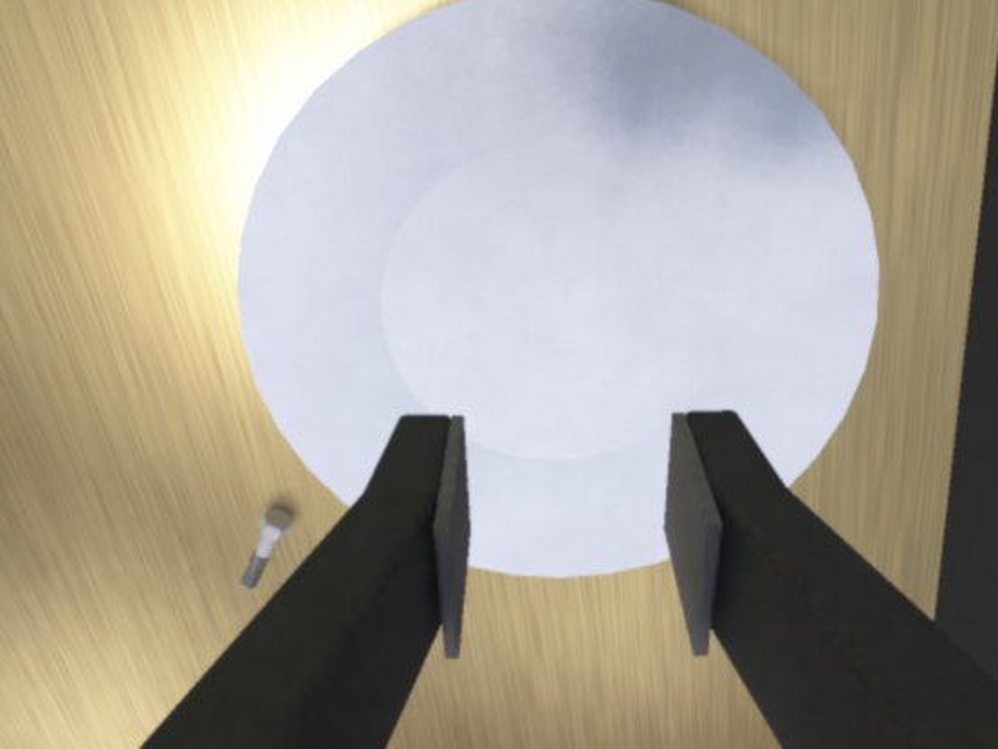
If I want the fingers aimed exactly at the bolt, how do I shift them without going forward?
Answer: Left: 94 millimetres, down: 119 millimetres
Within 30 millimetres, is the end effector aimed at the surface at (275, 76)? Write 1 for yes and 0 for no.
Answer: 0
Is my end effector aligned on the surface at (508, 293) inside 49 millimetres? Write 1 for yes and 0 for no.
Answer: 1
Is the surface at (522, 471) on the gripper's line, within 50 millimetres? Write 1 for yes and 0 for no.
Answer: 0
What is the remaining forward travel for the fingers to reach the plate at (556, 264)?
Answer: ~122 millimetres
